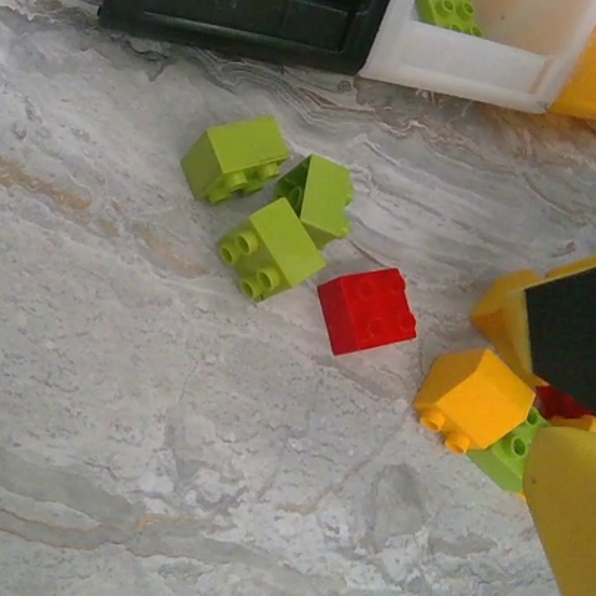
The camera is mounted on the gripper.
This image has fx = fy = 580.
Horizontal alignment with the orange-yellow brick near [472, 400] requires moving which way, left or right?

right

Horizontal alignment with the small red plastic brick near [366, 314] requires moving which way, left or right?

right

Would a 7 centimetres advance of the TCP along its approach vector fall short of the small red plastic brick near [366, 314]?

yes

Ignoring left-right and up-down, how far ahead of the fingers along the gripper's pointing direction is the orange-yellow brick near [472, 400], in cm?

12.2

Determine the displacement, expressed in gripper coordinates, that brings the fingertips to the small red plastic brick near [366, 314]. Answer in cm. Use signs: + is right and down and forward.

5.4, 5.8, 13.5

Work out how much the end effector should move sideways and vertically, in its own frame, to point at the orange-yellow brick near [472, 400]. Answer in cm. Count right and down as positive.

10.0, 9.3

